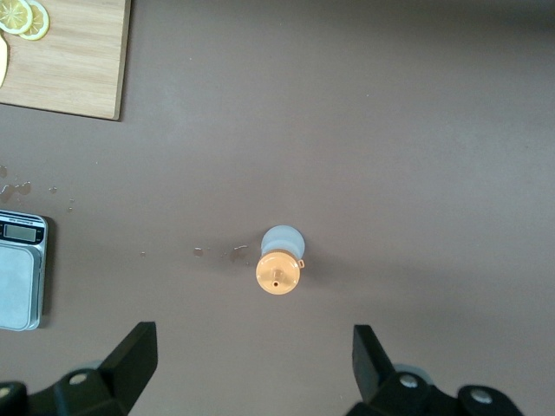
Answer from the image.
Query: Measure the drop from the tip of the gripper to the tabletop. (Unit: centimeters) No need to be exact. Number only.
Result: 39
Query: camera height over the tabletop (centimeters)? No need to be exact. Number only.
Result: 55
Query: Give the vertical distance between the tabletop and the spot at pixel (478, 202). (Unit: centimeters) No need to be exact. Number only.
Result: 0
